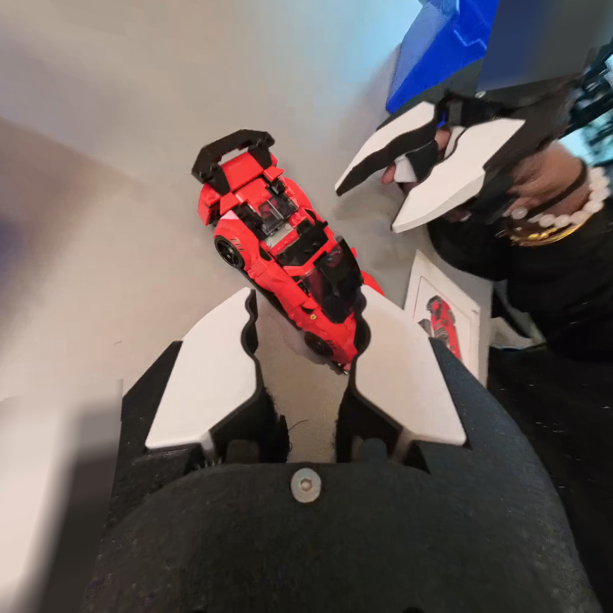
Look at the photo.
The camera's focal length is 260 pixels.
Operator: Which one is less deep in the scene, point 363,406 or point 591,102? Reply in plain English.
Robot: Should be point 363,406.
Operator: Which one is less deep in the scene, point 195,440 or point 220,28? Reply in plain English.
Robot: Should be point 195,440.
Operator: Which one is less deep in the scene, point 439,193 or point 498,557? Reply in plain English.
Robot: Should be point 498,557.
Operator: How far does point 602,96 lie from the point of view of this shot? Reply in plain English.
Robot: That's 1993 millimetres.
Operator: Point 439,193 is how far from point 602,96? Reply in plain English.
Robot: Best guess: 3276 millimetres.
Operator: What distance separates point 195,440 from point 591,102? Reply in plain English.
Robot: I'd say 3622 millimetres.
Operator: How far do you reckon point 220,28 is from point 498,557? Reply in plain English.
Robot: Close to 353 millimetres.
